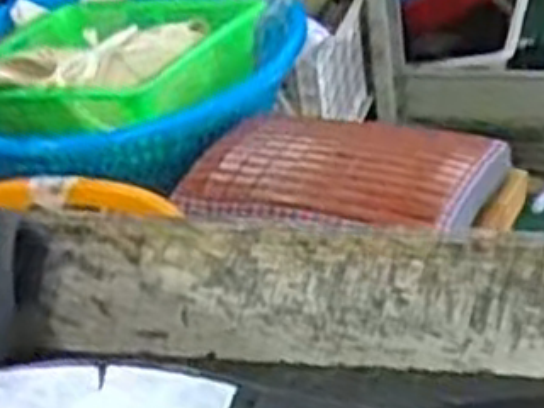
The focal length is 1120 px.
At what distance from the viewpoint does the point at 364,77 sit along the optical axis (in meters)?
1.900

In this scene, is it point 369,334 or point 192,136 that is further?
point 192,136

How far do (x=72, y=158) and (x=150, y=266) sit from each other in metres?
0.717

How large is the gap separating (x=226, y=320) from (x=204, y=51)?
0.750 metres

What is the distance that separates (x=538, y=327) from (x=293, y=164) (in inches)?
24.66

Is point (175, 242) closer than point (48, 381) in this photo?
No

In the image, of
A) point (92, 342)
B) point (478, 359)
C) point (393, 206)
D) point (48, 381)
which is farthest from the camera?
point (393, 206)

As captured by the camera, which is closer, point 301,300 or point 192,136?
point 301,300

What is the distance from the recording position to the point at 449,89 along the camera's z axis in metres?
1.982

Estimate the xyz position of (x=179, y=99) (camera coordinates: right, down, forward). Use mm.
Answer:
(-109, -124, 1351)

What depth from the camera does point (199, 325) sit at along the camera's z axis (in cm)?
68.2

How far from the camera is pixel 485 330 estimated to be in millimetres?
626

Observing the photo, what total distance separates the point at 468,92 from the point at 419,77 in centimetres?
9.3

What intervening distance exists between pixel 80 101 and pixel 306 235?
2.550 ft

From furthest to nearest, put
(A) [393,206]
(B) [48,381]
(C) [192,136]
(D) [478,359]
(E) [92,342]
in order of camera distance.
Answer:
(C) [192,136], (A) [393,206], (E) [92,342], (D) [478,359], (B) [48,381]

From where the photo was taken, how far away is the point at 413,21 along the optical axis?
2103mm

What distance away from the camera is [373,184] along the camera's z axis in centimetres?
114.7

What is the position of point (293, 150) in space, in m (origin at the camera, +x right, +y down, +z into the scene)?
(0.024, -0.059, 1.233)

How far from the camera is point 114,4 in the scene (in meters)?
1.666

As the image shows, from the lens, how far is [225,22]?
1.441 m

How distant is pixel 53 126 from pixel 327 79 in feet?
1.640

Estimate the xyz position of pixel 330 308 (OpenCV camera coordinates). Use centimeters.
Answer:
(3.4, 6.1, 64.6)

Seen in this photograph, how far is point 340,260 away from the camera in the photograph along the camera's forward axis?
2.051 feet
